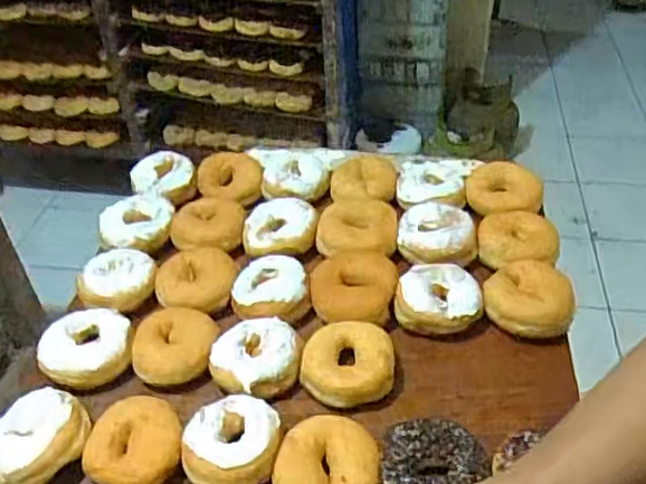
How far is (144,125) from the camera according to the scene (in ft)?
7.22

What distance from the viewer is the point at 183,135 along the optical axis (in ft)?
7.08

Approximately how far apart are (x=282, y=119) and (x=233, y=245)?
1284mm

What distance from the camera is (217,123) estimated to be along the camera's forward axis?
2.11 m

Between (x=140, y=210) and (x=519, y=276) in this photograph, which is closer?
(x=519, y=276)

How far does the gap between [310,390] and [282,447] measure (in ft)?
0.29

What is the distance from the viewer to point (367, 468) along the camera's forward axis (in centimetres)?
56.5

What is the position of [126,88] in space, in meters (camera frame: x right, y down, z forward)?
(-0.615, -0.480, 2.080)

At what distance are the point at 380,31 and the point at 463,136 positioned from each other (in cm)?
50.9

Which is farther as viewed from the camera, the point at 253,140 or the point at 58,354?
the point at 253,140

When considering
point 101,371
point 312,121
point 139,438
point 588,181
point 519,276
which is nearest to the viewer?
point 139,438

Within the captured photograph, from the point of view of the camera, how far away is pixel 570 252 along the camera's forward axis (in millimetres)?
2229

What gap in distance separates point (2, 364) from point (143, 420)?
122.4cm

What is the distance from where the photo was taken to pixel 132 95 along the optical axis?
209.5cm

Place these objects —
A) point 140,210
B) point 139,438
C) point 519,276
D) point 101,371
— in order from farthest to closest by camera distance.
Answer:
point 140,210 > point 519,276 > point 101,371 > point 139,438

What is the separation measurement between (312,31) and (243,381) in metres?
1.41

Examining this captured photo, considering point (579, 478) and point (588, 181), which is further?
point (588, 181)

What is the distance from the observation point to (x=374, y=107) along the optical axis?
7.356ft

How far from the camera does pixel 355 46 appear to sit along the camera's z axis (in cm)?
214.4

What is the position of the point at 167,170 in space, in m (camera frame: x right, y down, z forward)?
(-0.225, -0.103, 0.955)

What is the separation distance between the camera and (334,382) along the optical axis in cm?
65.0

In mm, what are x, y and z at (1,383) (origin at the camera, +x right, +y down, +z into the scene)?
(-804, 355, 1627)

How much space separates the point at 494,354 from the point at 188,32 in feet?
4.95
